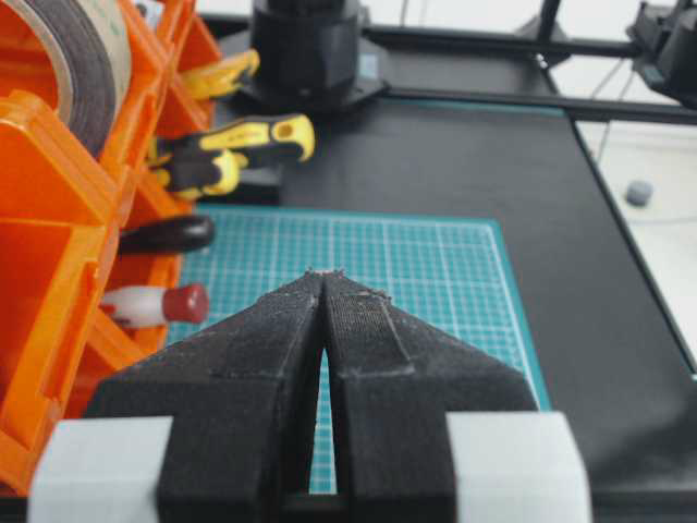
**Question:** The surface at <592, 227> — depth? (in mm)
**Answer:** About 662mm from the camera.

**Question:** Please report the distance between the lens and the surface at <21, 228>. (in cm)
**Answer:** Close to 22.3cm.

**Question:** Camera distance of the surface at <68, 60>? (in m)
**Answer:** Approximately 0.240m.

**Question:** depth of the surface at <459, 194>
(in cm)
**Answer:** Close to 67.5cm.

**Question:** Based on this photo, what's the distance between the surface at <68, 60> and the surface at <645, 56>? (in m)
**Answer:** I'd say 0.869m.

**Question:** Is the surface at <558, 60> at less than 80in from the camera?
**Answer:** yes

